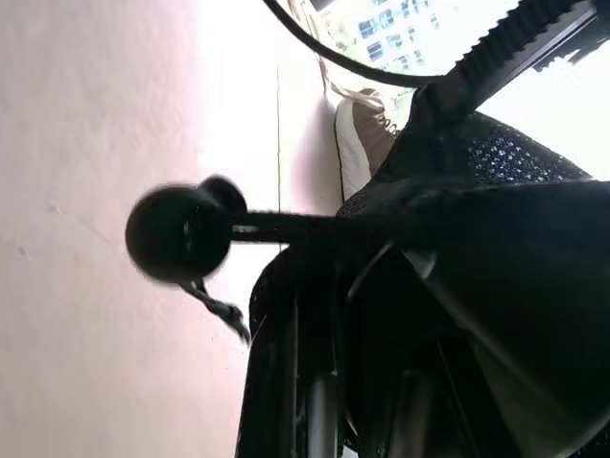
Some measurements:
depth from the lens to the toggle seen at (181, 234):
6.7 cm
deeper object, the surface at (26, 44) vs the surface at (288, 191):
the surface at (288, 191)
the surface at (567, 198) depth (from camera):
7.1 cm
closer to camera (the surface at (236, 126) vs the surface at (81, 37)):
the surface at (81, 37)
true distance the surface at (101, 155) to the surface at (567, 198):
18.4 cm
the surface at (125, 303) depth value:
16.8 cm
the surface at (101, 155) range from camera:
17.8 cm
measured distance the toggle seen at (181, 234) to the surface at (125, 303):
12.1 cm
